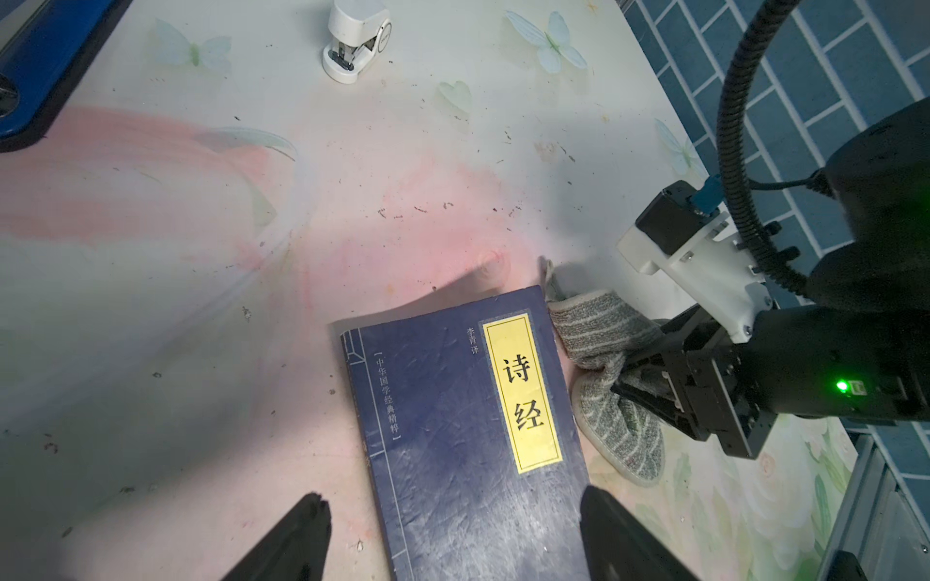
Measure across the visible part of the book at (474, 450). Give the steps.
Real span ≈ 12.8 cm
Edges: (370, 473), (576, 429)
Apparent span = sqrt((576 - 370)^2 + (473 - 429)^2) = 211 px
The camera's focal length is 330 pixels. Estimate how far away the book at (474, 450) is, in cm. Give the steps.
Distance = focal length * real span / apparent span = 330 * 12.8 / 211 = 20.0 cm
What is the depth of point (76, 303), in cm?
15.0
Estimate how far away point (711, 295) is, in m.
0.178
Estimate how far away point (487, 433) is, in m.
0.198
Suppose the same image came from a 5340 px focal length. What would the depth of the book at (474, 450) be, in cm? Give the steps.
Distance = focal length * real span / apparent span = 5340 * 12.8 / 211 = 323.9 cm
